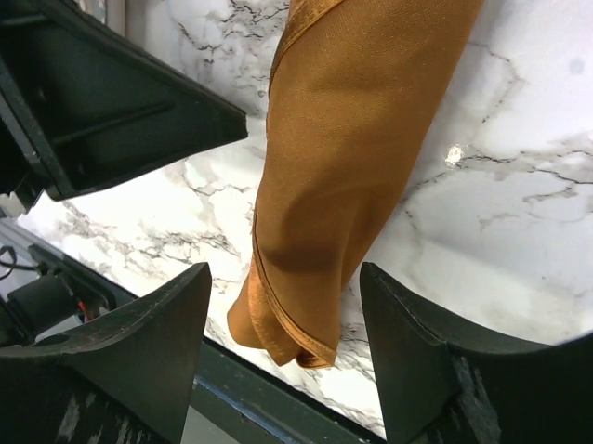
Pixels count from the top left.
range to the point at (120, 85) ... 144 millimeters
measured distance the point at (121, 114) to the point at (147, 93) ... 14 millimeters
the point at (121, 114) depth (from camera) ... 148 millimeters
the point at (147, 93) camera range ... 149 millimeters
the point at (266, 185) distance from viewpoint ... 144 millimeters
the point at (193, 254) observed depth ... 282 millimeters
